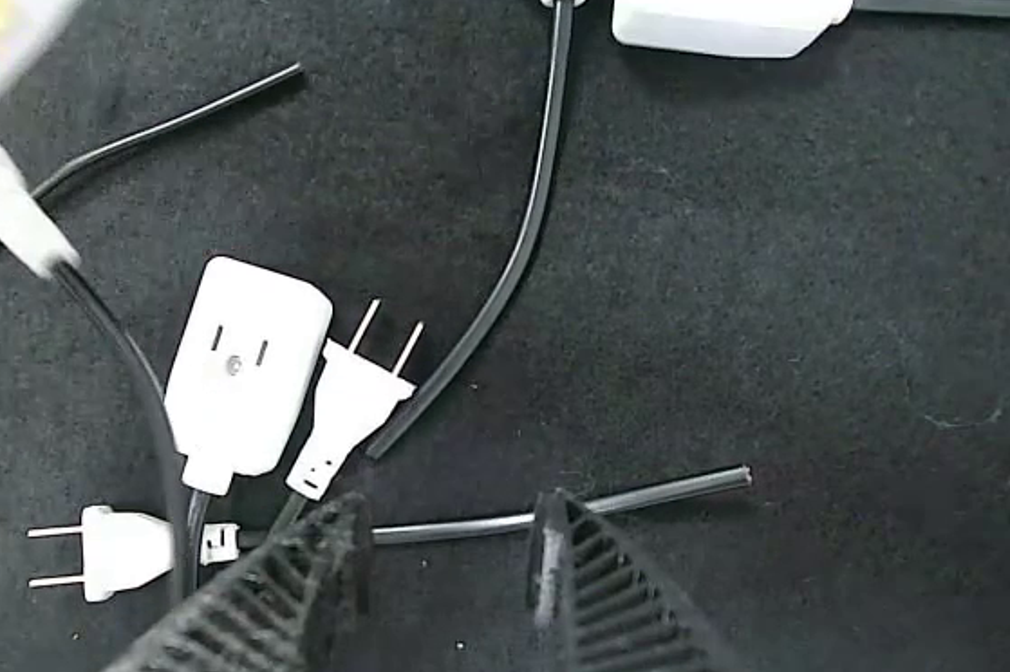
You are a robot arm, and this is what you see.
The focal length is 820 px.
Operator: Can u tell how long the white adapter near (259, 322) is
No need to be exact.
Robot: roughly 2 inches
Operator: Exceeds 2.2 inches in width: the white adapter near (259, 322)? Return a boolean.
Robot: false
